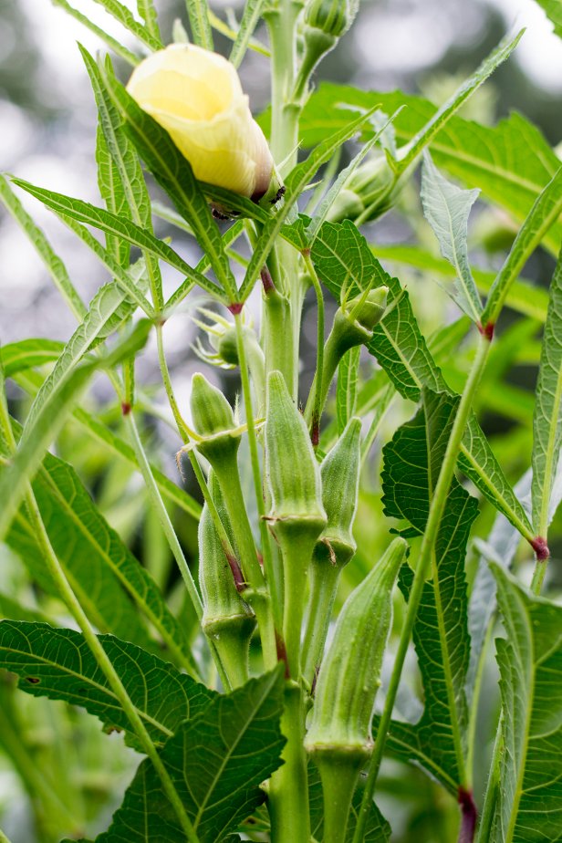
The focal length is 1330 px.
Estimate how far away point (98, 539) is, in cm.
70.9
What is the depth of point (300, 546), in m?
0.553
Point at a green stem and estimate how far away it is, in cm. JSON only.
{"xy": [259, 503], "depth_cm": 53.5}
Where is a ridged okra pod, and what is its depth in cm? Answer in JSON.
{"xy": [332, 540], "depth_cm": 58.2}
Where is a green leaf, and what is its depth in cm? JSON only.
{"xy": [437, 595], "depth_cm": 60.8}
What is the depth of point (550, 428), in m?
0.613
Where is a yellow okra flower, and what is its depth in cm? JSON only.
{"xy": [205, 117], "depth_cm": 51.6}
